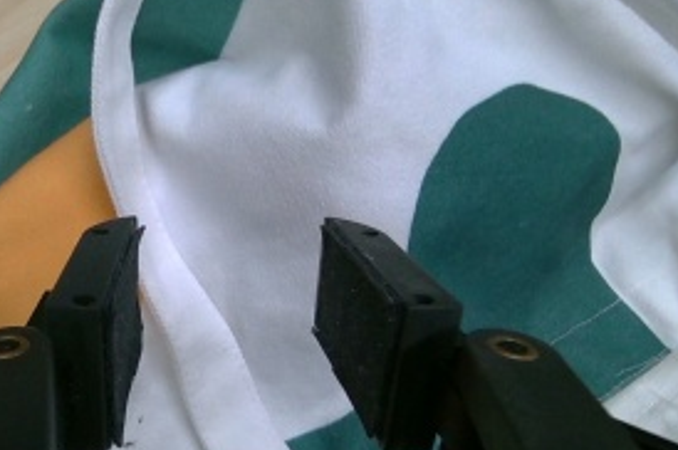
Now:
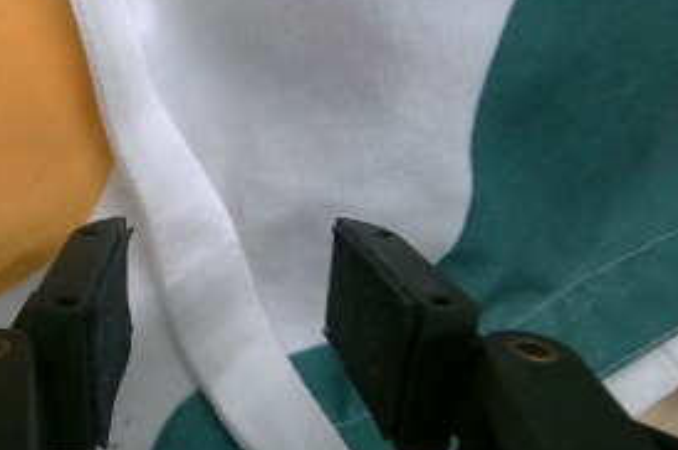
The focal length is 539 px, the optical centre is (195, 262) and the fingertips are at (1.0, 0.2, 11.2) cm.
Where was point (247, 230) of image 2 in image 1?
[247, 344]
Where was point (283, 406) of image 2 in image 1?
out of view
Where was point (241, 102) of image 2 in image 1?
[234, 248]
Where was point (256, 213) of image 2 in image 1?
[252, 331]
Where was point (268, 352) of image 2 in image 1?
[268, 439]
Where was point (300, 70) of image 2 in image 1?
[277, 228]
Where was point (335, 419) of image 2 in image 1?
out of view
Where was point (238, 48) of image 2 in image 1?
[230, 211]
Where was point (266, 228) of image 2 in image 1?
[260, 342]
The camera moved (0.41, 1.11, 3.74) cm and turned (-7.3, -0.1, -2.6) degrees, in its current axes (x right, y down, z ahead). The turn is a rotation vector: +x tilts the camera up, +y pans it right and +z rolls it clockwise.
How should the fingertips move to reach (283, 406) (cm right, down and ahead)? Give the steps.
Same point in image 1: out of view, so can't triangulate
Depth by eye: about 13.1 cm
Right of the camera = (x - centre x) * depth / focal length = (283 - 195) * 13.1 / 539 = 2.1 cm
Down from the camera = (y - centre y) * depth / focal length = (406 - 262) * 13.1 / 539 = 3.5 cm
From the fingertips = (right, down, depth) - fingertips = (2.1, 3.5, 13.1) - (1.0, 0.2, 11.2) = (1.1, 3.3, 1.9) cm
Would the fingertips close on that exact spot? no
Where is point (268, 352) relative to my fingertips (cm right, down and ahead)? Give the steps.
Same point in image 1: (268, 439)
Lens distortion: small, but the point shifts too little to triangulate reliably
Depth by eye: about 13.5 cm
Right of the camera = (x - centre x) * depth / focal length = (268 - 195) * 13.5 / 539 = 1.8 cm
Down from the camera = (y - centre y) * depth / focal length = (352 - 262) * 13.5 / 539 = 2.3 cm
From the fingertips = (right, down, depth) - fingertips = (1.8, 2.3, 13.5) - (1.0, 0.2, 11.2) = (0.8, 2.1, 2.3) cm
Would the fingertips close on that exact spot? no
